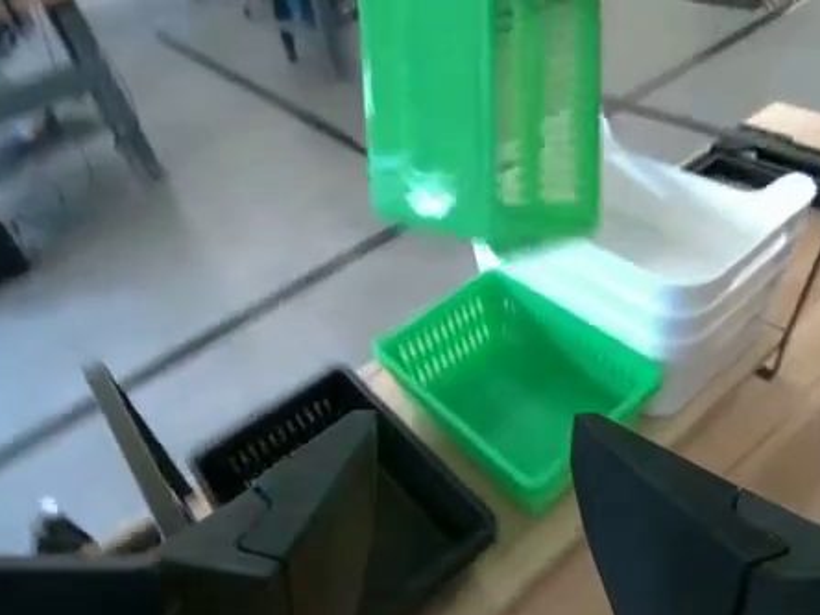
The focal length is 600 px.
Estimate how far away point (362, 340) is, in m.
1.871
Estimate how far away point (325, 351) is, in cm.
186.7
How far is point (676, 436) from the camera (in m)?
0.412
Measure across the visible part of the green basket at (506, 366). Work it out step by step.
Physical size: about 12.1 cm
Edge pixels: (450, 435), (572, 314)
Size in pixels = sqrt((572 - 450)^2 + (435 - 314)^2) = 172 px
